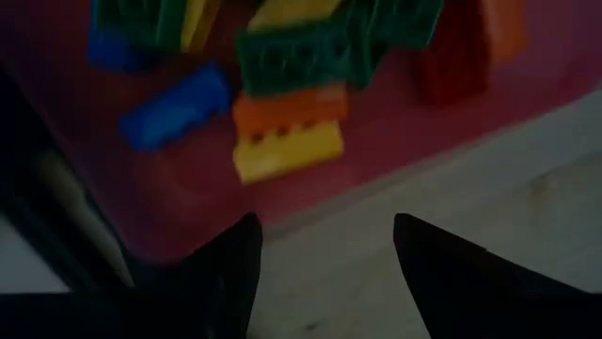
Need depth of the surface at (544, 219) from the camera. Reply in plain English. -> Looking through the camera, the surface at (544, 219) is about 262 millimetres away.
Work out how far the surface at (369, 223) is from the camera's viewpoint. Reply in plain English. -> Along the camera's viewing axis, the surface at (369, 223) is 249 millimetres out.
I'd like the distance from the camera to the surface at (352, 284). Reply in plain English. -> Seen from the camera, the surface at (352, 284) lies at a depth of 268 millimetres.
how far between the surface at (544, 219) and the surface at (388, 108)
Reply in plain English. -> The actual distance between the surface at (544, 219) and the surface at (388, 108) is close to 180 millimetres.
